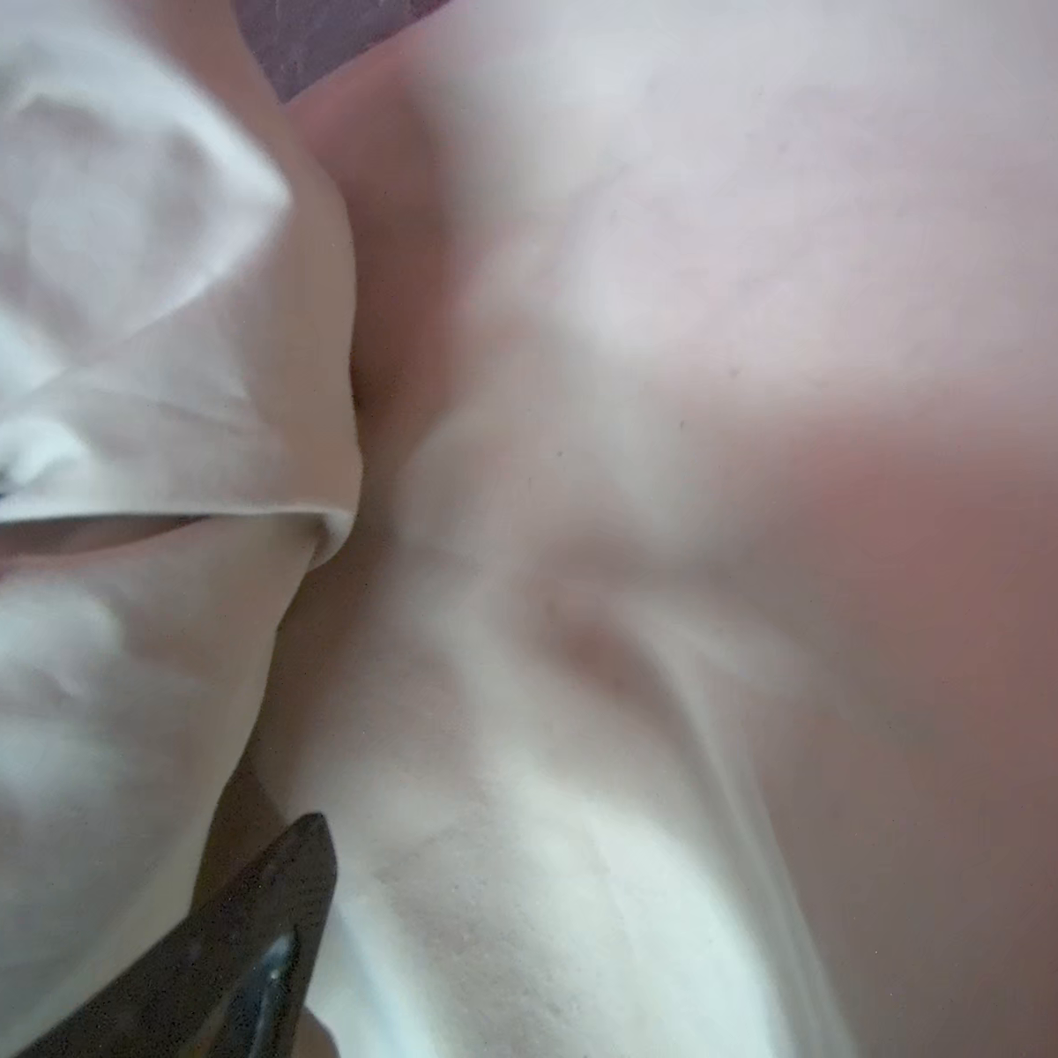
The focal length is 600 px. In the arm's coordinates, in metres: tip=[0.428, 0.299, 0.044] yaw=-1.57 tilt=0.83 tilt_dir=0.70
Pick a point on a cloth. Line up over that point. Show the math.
Cloth: at (997, 637)
Where the gripper would land: (670, 814)
Offset right in the picture ≈ 0.054 m
Offset up in the picture ≈ 0.032 m
Picture right, in the arm's axes = (cos(yaw), sin(yaw)) = (cos(-1.57), sin(-1.57)) = (0.001, -1.000)
Picture up, in the arm's axes = (-sin(yaw), cos(yaw)) = (1.000, 0.001)
Move = offset right × picture right + offset up × picture up = 0.054 × (0.001, -1.000) + 0.032 × (1.000, 0.001) = (0.032, -0.054) m
Goal = tip + move = (0.428, 0.299) + (0.032, -0.054) = (0.460, 0.245) m
Length of the move = √(0.032² + (-0.054)²) = 0.063 m
Lined up before the move (within 0.02 m)? 0.063 ≥ 0.02, so no
